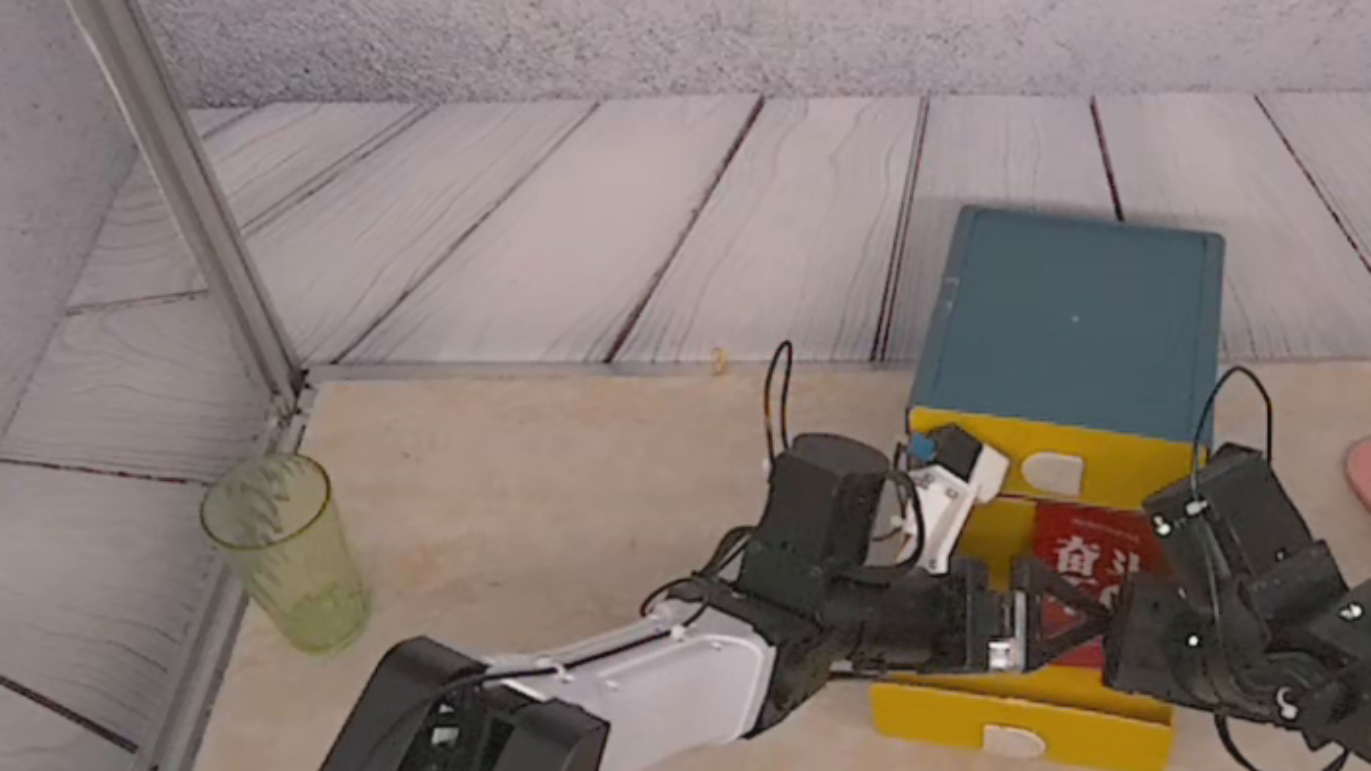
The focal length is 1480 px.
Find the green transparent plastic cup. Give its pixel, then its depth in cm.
(319, 605), 103.6 cm
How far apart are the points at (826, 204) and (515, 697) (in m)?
0.663
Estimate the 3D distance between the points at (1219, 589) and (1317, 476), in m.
0.492
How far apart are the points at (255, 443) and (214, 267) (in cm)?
16.9
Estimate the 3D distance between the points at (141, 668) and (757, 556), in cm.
55.5
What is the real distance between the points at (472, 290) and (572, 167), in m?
0.154
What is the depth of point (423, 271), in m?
1.202
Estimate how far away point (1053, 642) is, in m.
0.846
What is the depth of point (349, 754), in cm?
55.0
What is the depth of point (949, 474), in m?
0.875
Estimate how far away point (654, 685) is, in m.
0.632
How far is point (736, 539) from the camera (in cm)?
80.2
